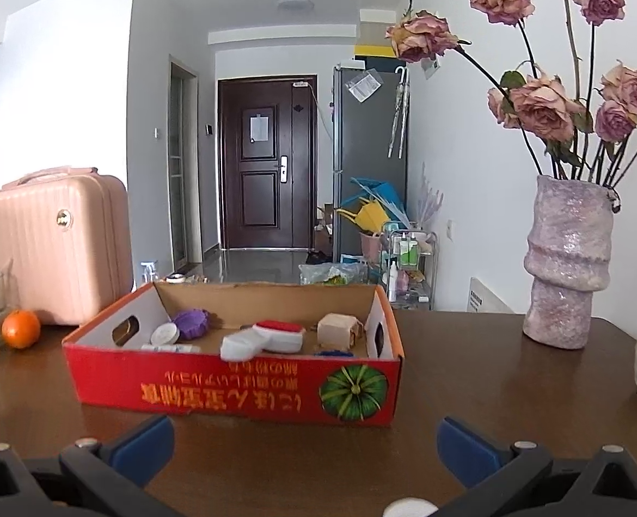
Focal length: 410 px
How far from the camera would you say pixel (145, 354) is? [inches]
roughly 13.1in
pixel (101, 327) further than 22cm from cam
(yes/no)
yes
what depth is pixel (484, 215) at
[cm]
roughly 144.4cm
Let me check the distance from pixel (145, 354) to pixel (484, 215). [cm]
roughly 138.1cm
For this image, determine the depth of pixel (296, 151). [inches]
roughly 186.1in
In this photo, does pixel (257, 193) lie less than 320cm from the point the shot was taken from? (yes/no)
no
